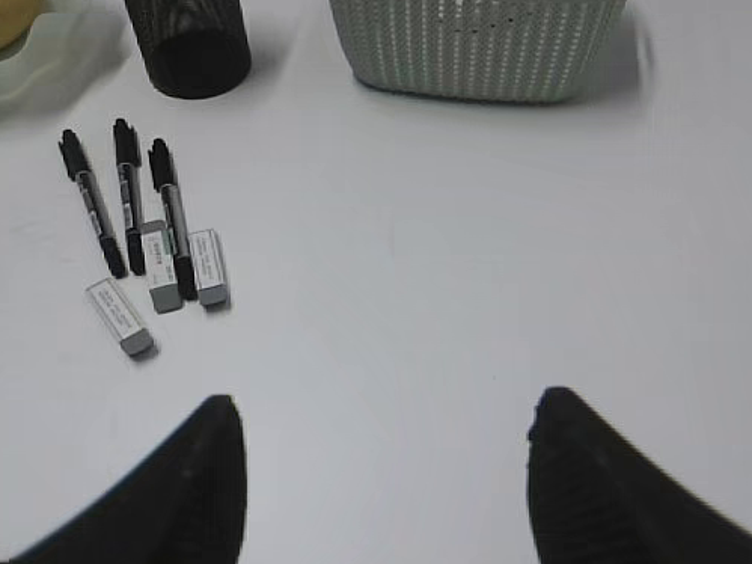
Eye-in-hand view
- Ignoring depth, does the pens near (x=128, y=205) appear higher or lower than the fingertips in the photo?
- higher
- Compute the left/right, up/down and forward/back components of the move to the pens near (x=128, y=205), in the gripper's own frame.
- 0.154 m to the left; 0.065 m down; 0.342 m forward
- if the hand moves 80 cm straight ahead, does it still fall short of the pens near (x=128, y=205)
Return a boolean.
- false
